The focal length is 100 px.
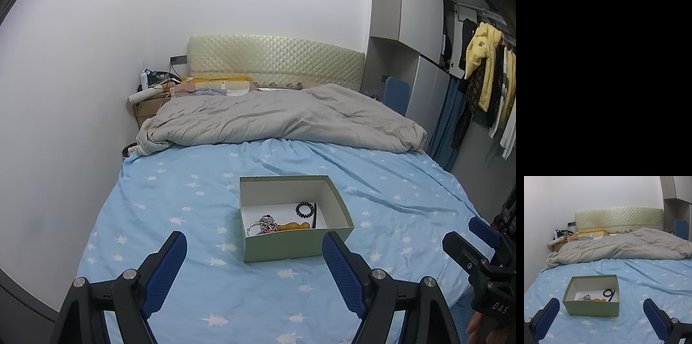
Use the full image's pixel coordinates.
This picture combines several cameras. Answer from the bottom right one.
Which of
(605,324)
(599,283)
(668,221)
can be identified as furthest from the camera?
(668,221)

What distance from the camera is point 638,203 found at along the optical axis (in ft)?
5.62

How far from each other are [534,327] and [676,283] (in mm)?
723

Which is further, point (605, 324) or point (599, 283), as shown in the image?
point (599, 283)

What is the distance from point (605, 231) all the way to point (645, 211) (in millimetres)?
889

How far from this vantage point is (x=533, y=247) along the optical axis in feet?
3.86

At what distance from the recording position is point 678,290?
47.5cm

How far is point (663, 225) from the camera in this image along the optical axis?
178.3cm

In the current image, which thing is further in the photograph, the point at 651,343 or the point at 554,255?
the point at 554,255

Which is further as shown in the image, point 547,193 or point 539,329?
point 547,193

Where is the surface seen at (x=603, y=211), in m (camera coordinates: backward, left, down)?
(-1.754, 0.069, -0.928)

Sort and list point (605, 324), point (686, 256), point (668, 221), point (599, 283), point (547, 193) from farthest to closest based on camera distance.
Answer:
point (668, 221)
point (547, 193)
point (686, 256)
point (599, 283)
point (605, 324)

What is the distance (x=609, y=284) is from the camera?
545 millimetres

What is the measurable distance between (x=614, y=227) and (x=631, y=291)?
154.4cm

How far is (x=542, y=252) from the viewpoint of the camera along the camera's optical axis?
140.6 centimetres

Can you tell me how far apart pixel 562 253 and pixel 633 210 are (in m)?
1.49

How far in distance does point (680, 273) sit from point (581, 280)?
0.72 metres

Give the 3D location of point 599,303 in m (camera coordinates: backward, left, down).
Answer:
(-0.367, 0.032, 0.169)

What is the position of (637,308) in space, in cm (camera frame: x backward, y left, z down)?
(-43.2, -14.8, 22.9)

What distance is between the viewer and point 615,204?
5.737 ft

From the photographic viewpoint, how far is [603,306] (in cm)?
37.5

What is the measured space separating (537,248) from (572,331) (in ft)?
4.69

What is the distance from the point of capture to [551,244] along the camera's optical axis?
1576 millimetres
